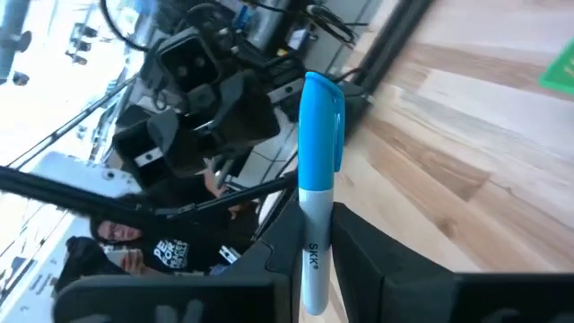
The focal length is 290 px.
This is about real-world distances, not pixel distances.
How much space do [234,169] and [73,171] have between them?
3.413 meters

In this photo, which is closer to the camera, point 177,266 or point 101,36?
point 177,266

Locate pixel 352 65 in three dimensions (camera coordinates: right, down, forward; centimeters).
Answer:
(14.1, -21.3, 63.7)

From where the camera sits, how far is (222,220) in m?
0.634

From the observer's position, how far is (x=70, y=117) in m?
3.495

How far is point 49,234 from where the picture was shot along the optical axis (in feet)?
11.625

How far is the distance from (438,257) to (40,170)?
4.175 metres

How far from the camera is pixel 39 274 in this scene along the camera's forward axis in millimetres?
3422

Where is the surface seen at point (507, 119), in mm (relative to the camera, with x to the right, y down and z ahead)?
(240, -47, 315)

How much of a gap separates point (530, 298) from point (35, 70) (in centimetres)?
425.0

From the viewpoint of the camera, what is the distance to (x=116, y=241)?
1387mm

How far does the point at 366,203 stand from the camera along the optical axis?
45.3cm

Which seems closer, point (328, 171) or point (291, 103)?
point (328, 171)

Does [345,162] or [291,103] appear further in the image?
[345,162]

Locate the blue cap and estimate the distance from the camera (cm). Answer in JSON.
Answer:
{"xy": [322, 117], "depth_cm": 8.9}

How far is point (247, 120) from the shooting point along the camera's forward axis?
0.241 m

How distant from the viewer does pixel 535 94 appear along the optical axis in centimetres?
29.9

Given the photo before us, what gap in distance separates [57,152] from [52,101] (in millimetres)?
599
